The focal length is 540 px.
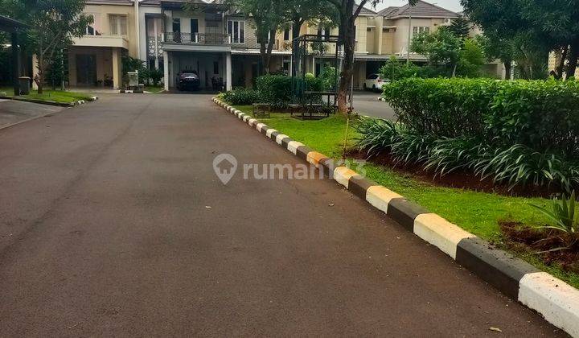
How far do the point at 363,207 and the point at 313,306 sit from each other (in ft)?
9.46

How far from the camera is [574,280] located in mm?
3713

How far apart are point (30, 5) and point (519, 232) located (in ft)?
89.7

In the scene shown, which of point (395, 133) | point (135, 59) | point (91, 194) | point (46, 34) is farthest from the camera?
point (135, 59)

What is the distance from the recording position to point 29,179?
7477 mm

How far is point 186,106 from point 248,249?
20.4 meters

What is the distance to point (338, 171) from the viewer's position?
786 cm

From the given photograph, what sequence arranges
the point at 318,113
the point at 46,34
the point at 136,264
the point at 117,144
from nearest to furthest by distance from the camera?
the point at 136,264
the point at 117,144
the point at 318,113
the point at 46,34

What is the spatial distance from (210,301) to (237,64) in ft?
145

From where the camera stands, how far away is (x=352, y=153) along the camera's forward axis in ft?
31.0

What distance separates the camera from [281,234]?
5.19 metres

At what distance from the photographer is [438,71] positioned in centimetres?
3322

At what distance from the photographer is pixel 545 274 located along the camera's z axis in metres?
3.76

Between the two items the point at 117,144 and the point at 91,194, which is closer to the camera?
the point at 91,194

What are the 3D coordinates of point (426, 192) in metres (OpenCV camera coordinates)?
(1.65, 0.29, 6.46)

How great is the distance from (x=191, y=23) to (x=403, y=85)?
3799cm

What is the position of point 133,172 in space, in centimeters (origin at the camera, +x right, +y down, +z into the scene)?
(-239, 6, 818)

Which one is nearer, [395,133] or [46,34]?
[395,133]

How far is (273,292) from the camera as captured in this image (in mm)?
3820

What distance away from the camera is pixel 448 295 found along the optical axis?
3.84 meters

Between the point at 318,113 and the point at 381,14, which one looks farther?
the point at 381,14

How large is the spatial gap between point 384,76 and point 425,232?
1274 inches

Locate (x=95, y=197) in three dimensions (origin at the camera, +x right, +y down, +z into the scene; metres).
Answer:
(-2.36, 0.35, 6.50)
